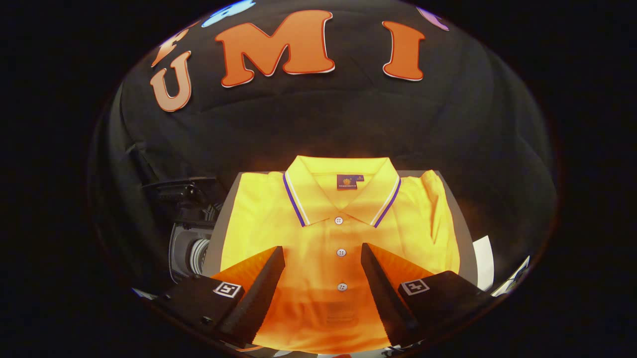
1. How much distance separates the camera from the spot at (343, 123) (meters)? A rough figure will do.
0.57
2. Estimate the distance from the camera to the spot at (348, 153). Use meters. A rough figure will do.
0.69
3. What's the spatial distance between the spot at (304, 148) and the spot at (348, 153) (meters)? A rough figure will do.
0.19
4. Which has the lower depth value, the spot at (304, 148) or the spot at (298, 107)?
spot at (298, 107)
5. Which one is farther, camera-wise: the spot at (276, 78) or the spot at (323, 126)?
spot at (323, 126)
